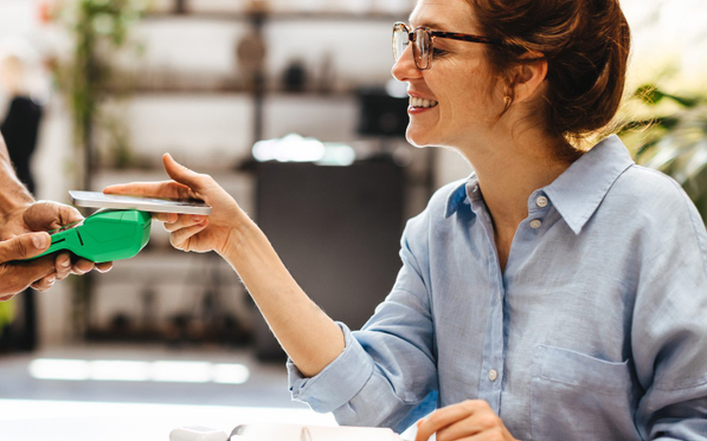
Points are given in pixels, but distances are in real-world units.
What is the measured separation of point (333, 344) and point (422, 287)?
8.8 inches

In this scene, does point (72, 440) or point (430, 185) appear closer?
point (72, 440)

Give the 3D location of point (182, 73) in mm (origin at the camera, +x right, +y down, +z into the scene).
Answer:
(-1396, -1203, 7065)

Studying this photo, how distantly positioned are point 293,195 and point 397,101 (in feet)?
3.38

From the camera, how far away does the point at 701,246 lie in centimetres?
126

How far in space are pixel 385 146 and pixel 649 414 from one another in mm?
5282

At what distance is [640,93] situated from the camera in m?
1.68

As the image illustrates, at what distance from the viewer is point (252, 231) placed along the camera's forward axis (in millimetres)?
1410

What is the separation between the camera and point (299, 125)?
7.10m

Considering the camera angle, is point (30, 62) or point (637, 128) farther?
point (30, 62)

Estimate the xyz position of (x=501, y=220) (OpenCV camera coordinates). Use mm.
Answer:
(241, 0, 1461)

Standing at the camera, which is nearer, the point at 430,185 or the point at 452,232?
the point at 452,232

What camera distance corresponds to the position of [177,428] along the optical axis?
1147 mm

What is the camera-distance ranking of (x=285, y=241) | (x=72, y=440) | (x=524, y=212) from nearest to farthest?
(x=72, y=440) < (x=524, y=212) < (x=285, y=241)

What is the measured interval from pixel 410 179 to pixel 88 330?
9.17 ft

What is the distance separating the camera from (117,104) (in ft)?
22.5

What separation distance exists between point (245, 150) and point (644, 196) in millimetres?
5974

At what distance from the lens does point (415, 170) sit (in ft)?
22.9

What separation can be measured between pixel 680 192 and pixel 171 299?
6.02m

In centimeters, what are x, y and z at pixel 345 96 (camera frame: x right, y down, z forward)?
(-7, -97, 683)

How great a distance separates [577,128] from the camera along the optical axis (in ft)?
4.74

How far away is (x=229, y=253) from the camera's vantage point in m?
1.42

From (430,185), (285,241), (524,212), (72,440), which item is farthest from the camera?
(430,185)
